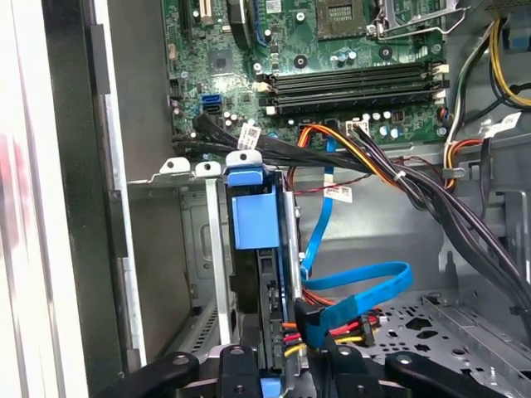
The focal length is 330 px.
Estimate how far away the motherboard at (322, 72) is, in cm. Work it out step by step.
True span: about 24.4 cm
Edge pixels: (168, 72), (447, 72)
Apparent span = 447 - 168 = 279 px
Depth = focal length * true span / apparent span = 330 * 24.4 / 279 = 28.9 cm
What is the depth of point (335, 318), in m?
0.129
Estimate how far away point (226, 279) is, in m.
0.169
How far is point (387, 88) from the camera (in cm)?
28.5
